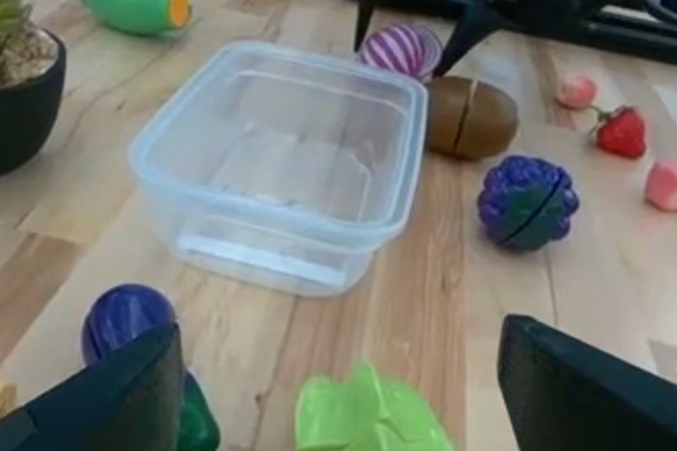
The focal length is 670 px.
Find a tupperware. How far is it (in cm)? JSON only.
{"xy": [280, 165], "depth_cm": 39.4}
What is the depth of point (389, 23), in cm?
63.9
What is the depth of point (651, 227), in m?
0.397
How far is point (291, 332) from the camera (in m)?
0.286
